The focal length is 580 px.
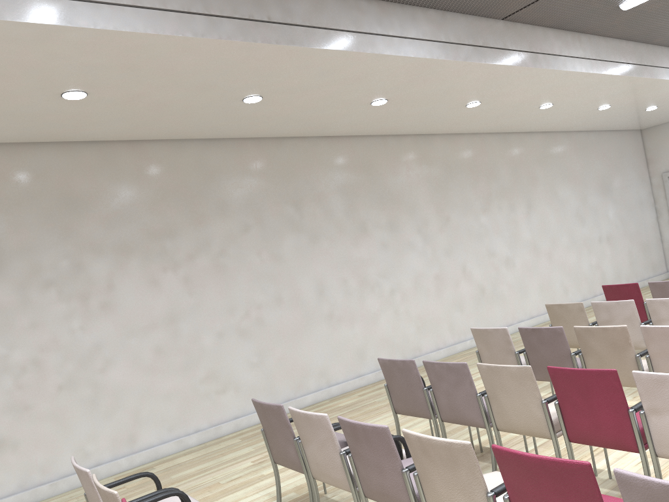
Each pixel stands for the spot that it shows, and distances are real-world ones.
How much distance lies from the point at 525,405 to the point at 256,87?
362 cm

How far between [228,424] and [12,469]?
222 centimetres

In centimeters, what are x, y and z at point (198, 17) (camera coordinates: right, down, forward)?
(-97, -166, 413)

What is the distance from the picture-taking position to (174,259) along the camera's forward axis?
6.67 meters

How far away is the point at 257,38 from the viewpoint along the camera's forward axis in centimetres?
440

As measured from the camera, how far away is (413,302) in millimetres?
8745

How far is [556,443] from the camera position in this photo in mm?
3738

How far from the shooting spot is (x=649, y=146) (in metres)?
13.4

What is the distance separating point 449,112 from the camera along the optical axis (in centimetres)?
801

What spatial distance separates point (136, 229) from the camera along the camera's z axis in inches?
254

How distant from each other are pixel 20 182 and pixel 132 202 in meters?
1.11

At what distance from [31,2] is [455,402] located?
3.89 meters

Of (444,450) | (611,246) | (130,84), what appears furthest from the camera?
(611,246)

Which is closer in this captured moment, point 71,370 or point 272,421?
point 272,421

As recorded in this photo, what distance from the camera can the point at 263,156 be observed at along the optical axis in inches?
296

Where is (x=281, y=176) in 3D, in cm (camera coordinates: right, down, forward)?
(-69, -99, 765)

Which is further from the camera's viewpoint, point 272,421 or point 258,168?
point 258,168

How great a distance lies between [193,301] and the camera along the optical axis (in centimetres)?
674

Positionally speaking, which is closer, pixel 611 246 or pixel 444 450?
pixel 444 450

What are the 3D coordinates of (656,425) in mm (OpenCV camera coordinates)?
(1763, 949, 3168)

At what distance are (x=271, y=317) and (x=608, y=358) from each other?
13.2 feet

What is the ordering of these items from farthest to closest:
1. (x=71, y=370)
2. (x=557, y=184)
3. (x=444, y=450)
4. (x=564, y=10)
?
(x=557, y=184) → (x=564, y=10) → (x=71, y=370) → (x=444, y=450)

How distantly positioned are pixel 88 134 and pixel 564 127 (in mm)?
8670
